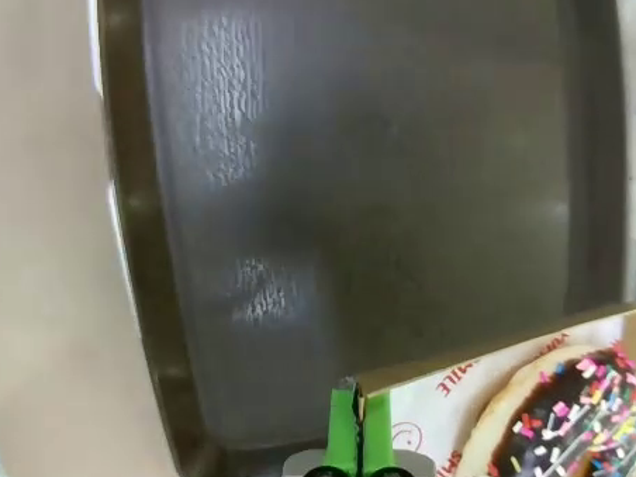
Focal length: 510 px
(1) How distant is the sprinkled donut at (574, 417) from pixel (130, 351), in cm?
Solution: ~45.4 centimeters
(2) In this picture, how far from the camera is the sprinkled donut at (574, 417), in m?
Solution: ~0.152 meters
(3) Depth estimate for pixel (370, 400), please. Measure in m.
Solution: ~0.130 meters
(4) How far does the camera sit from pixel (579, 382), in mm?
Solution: ~155 millimeters
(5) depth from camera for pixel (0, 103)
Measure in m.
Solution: ~0.432 meters
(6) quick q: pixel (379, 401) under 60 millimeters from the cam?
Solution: no
